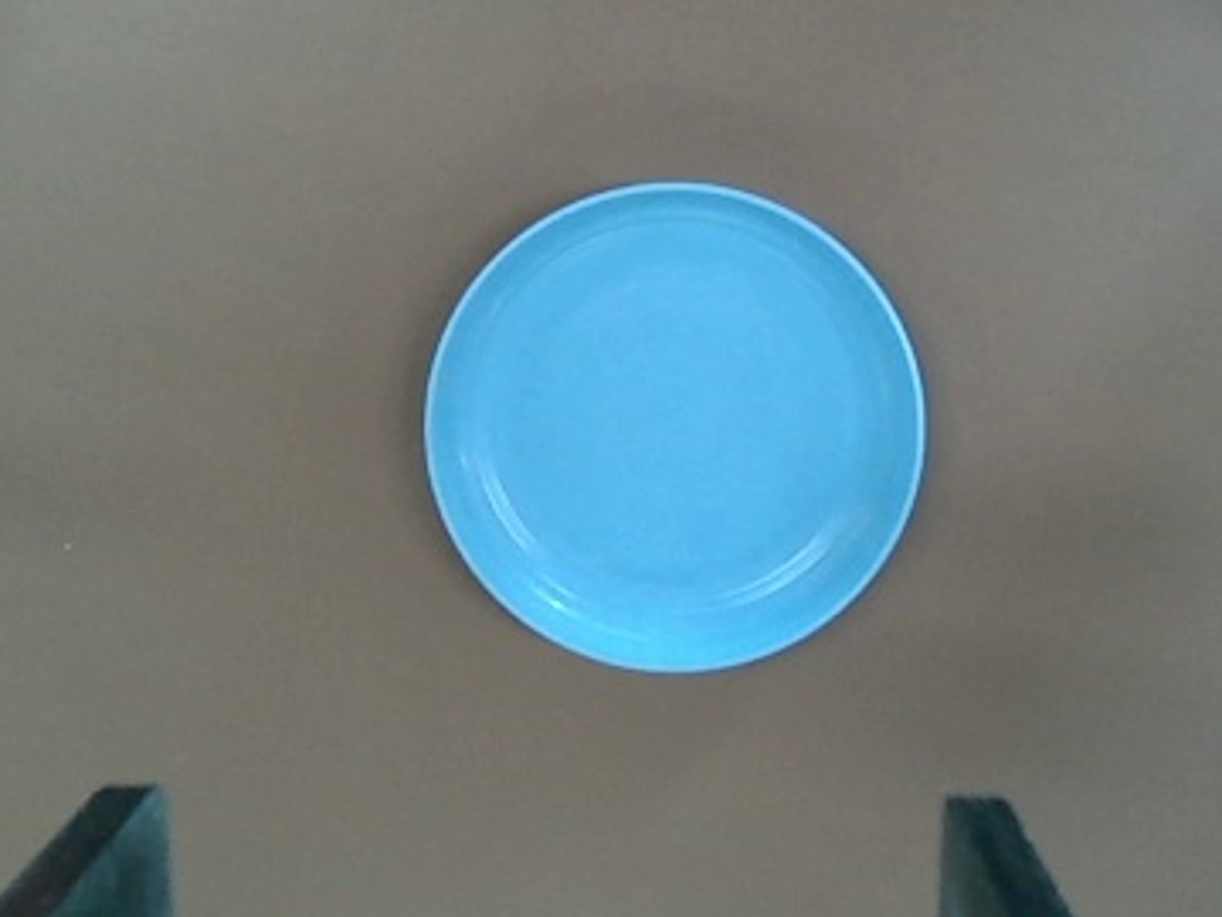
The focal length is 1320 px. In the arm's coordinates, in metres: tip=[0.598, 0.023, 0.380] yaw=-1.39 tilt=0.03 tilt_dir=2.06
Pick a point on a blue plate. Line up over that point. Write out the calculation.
Blue plate: at (680, 392)
Going straight down, the gripper lands at: (644, 378)
Offset right in the image ≈ 0.015 m
Offset up in the image ≈ -0.006 m
Image right, in the arm's axes = (cos(yaw), sin(yaw)) = (cos(-1.39), sin(-1.39)) = (0.180, -0.984)
Image up, in the arm's axes = (-sin(yaw), cos(yaw)) = (0.984, 0.180)
Move = offset right × image right + offset up × image up = 0.015 × (0.180, -0.984) + (-0.006) × (0.984, 0.180) = (-0.003, -0.016) m
Target = tip + move = (0.598, 0.023) + (-0.003, -0.016) = (0.595, 0.007) m
Distance to move = √((-0.003)² + (-0.016)²) = 0.016 m
Already lined up (within 0.02 m)? 0.016 < 0.02, so yes
